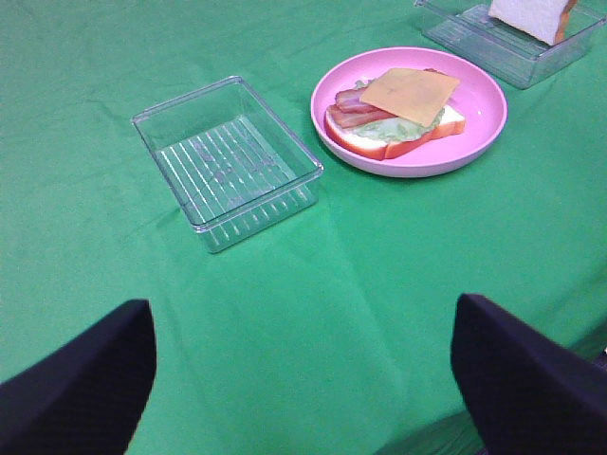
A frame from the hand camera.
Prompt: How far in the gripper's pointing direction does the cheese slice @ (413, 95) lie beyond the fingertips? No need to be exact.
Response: 42 cm.

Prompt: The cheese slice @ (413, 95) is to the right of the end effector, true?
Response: Yes.

